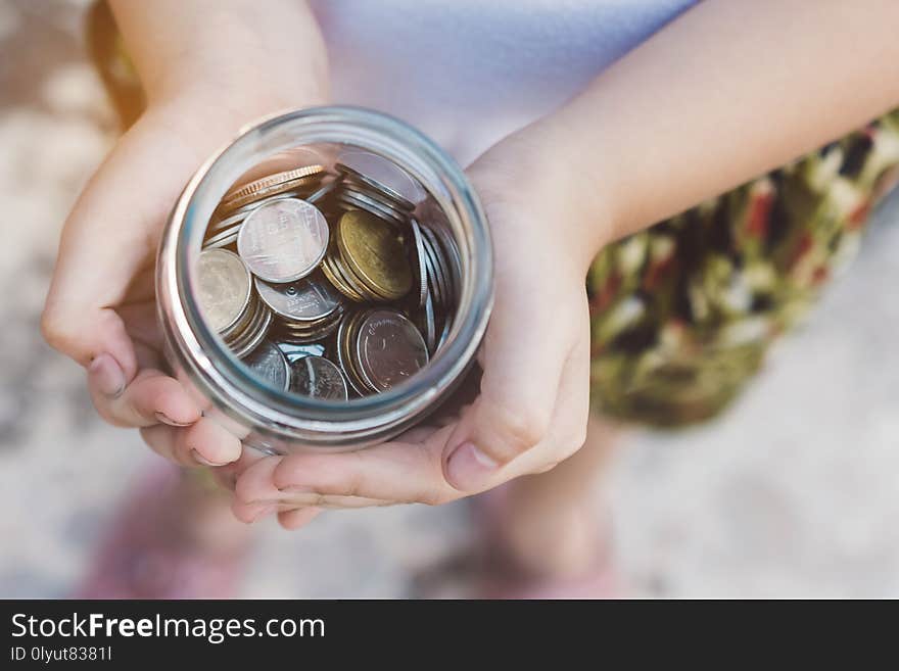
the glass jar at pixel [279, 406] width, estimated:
8 cm
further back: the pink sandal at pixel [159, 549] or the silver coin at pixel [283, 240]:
the pink sandal
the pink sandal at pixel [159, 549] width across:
6 cm
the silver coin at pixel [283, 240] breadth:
2 cm
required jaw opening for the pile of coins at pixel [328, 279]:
6 cm
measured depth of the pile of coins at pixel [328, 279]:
32 cm
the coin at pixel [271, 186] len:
3 cm
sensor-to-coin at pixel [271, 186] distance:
31 cm
